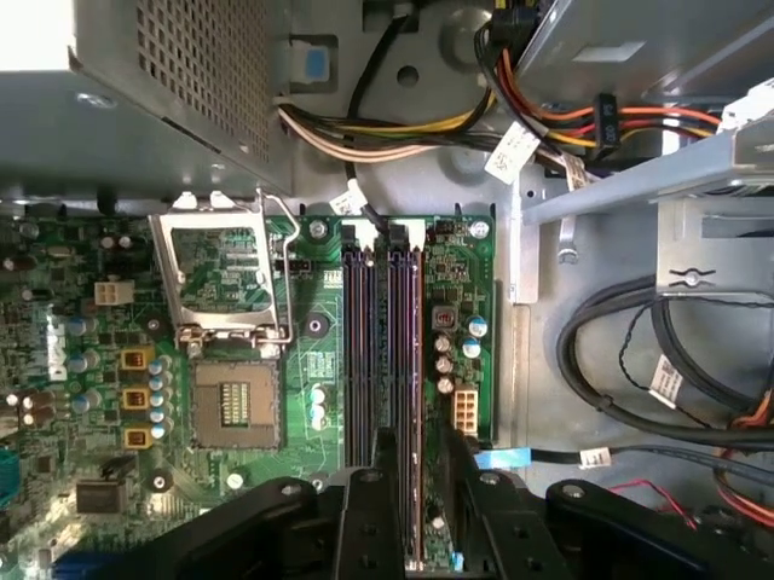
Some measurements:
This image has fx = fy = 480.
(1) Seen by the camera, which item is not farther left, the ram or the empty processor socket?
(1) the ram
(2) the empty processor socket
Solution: (1) the ram
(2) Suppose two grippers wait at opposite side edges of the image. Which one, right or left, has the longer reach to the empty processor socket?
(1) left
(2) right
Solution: (2) right
